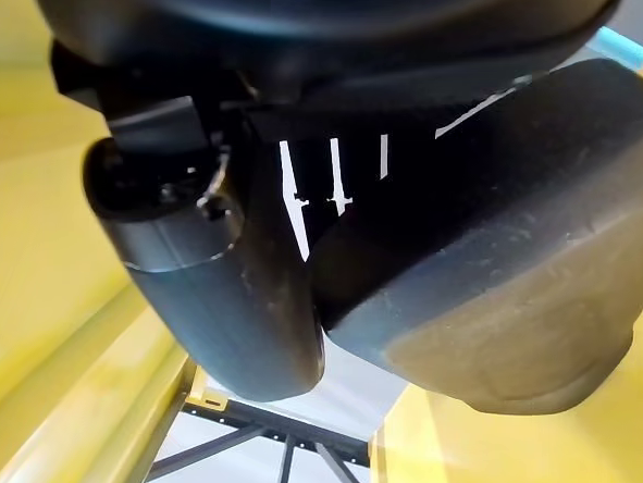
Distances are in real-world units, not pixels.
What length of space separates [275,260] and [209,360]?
0.034m

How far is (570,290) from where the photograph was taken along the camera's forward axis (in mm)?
97

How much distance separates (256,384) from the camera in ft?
0.291

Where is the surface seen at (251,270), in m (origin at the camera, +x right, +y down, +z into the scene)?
(-0.014, 0.006, 0.068)

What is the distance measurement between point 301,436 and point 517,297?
0.786 m

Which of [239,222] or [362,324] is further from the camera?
[362,324]

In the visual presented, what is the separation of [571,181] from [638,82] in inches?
1.21

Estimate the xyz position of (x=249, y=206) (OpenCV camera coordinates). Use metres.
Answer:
(-0.014, -0.007, 0.065)

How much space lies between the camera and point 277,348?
82 mm

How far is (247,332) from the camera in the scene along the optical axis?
76 millimetres

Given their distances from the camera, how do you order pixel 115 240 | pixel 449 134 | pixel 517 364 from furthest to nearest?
1. pixel 517 364
2. pixel 449 134
3. pixel 115 240

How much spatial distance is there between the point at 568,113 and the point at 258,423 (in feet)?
2.663

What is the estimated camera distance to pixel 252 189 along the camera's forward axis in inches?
2.60

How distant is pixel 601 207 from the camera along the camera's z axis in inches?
2.93

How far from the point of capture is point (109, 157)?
6.4 cm

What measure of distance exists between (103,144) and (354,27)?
5.2 centimetres

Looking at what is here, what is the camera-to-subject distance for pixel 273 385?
9.0cm

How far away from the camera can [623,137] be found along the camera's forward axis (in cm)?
7.2

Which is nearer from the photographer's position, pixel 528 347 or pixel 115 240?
pixel 115 240

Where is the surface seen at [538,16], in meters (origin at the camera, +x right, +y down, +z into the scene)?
(0.032, -0.034, 0.050)

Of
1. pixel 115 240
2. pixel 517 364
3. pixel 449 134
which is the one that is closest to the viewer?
pixel 115 240

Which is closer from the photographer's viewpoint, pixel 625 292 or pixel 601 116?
pixel 601 116

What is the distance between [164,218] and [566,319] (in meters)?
0.126
